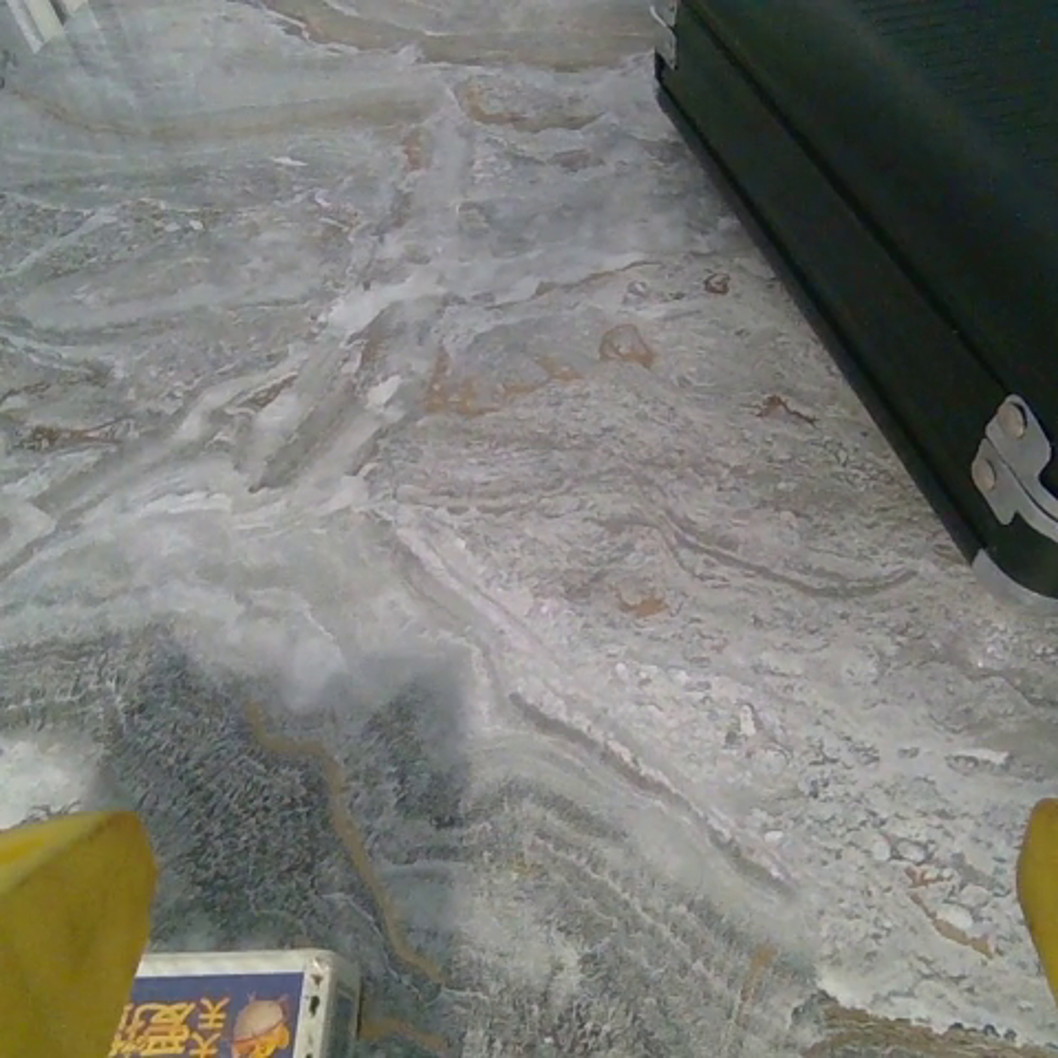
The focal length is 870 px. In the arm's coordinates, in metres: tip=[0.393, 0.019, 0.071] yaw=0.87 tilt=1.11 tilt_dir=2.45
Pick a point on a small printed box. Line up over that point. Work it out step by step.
Small printed box: pixel (228, 1003)
Where the gripper would land: (587, 966)
Error right in the image ≈ -0.049 m
Error up in the image ≈ -0.009 m
Image right, in the arm's axes = (cos(yaw), sin(yaw)) = (cos(0.87), sin(0.87)) = (0.645, 0.764)
Image up, in the arm's axes = (-sin(yaw), cos(yaw)) = (-0.764, 0.645)
Move = error right * image right + error up * image up = -0.049 * (0.645, 0.764) + (-0.009) * (-0.764, 0.645) = (-0.025, -0.043) m
Goal = tip + move = (0.393, 0.019) + (-0.025, -0.043) = (0.368, -0.024) m
Distance to move = sqrt((-0.025)^2 + (-0.043)^2) = 0.050 m
Already lined up (within 0.02 m)? 0.050 >= 0.02, so no
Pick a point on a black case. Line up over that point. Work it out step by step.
Black case: pixel (997, 245)
Where the gripper would land: (587, 966)
Error right in the image ≈ 0.070 m
Error up in the image ≈ 0.096 m
Image right, in the arm's axes = (cos(yaw), sin(yaw)) = (cos(0.87), sin(0.87)) = (0.645, 0.764)
Image up, in the arm's axes = (-sin(yaw), cos(yaw)) = (-0.764, 0.645)
Move = error right * image right + error up * image up = 0.070 * (0.645, 0.764) + 0.096 * (-0.764, 0.645) = (-0.028, 0.115) m
Goal = tip + move = (0.393, 0.019) + (-0.028, 0.115) = (0.365, 0.134) m
Distance to move = sqrt((-0.028)^2 + 0.115^2) = 0.118 m
Already lined up (within 0.02 m)? 0.118 >= 0.02, so no
